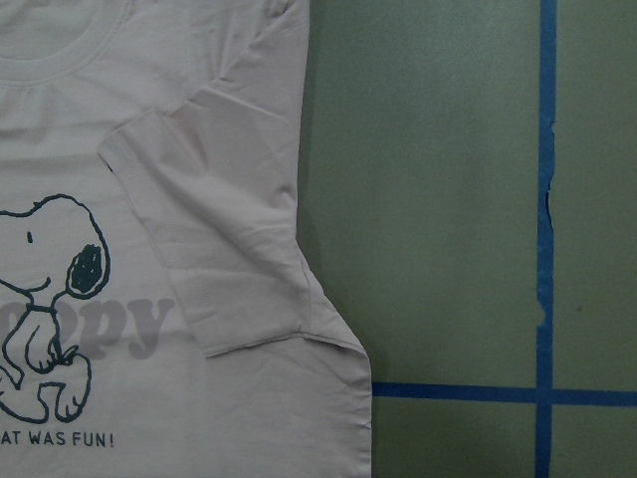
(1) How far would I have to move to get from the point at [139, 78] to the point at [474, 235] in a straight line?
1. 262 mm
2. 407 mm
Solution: 1. 262 mm
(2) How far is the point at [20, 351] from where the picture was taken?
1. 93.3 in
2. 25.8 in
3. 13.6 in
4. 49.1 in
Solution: 3. 13.6 in
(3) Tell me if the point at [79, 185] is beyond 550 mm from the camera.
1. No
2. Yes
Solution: 1. No
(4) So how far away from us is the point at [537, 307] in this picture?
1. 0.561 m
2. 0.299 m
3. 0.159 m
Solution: 2. 0.299 m
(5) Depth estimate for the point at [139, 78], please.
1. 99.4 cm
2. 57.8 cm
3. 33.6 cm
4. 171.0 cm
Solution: 3. 33.6 cm
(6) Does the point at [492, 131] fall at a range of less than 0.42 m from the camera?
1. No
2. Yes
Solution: 2. Yes
